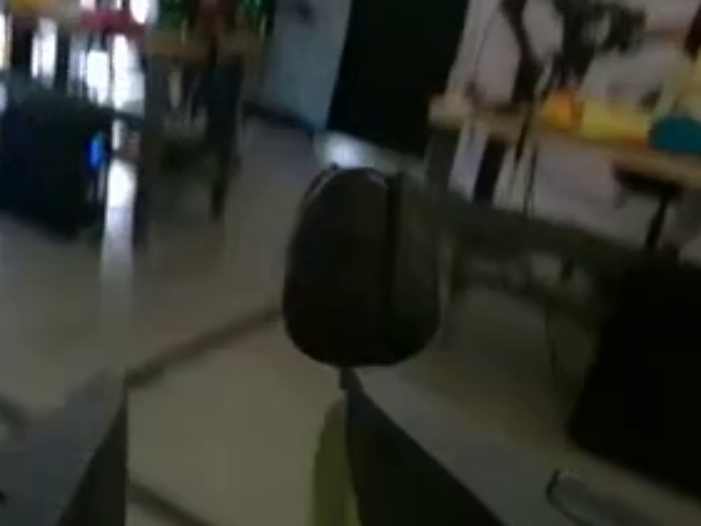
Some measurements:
viewer distance to the spot at (160, 88):
339 cm
viewer distance to the spot at (547, 422):
264 cm
camera depth of the spot at (577, 263):
276 cm
depth of the spot at (86, 28):
324 cm
the spot at (662, 474) depth value:
245 cm
